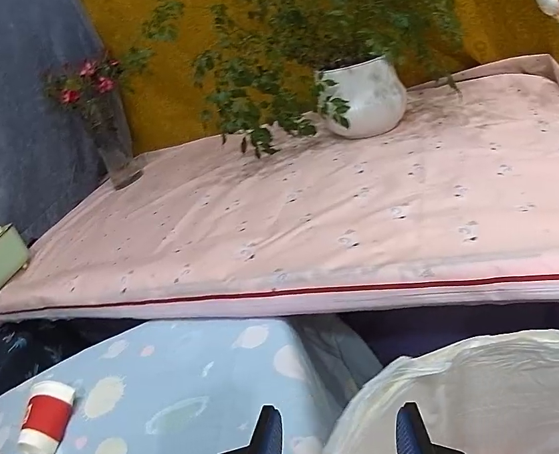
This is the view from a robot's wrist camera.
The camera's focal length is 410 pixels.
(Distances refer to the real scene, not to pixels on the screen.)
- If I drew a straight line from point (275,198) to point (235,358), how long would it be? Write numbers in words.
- twenty-eight centimetres
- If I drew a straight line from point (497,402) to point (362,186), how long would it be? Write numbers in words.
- thirty-three centimetres
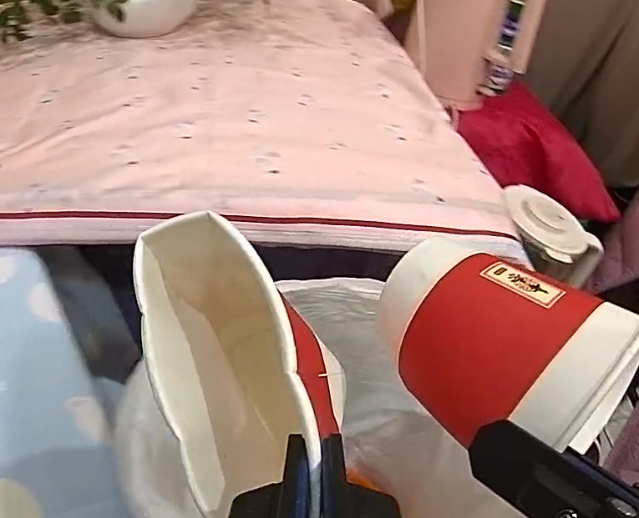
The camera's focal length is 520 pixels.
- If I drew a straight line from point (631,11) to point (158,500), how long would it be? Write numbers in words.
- one hundred nine centimetres
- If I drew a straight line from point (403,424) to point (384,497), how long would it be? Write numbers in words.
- thirty-three centimetres
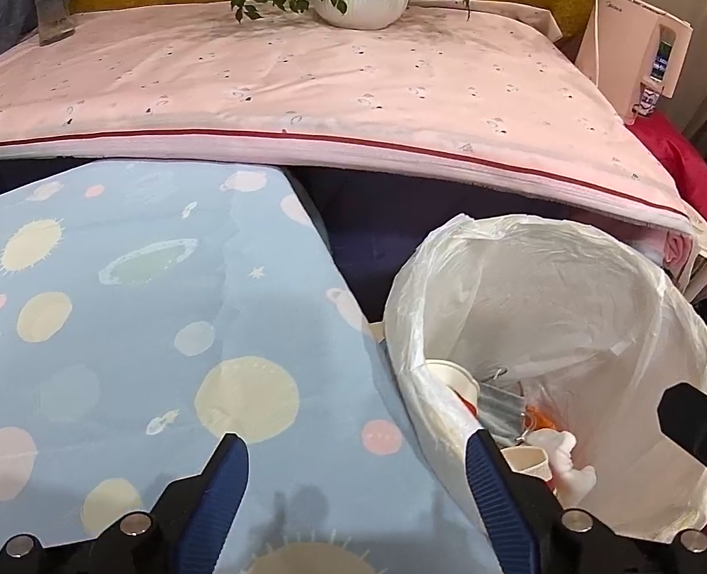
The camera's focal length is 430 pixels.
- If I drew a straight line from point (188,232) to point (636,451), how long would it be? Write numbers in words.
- thirty-nine centimetres
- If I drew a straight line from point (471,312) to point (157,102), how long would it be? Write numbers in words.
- thirty-five centimetres
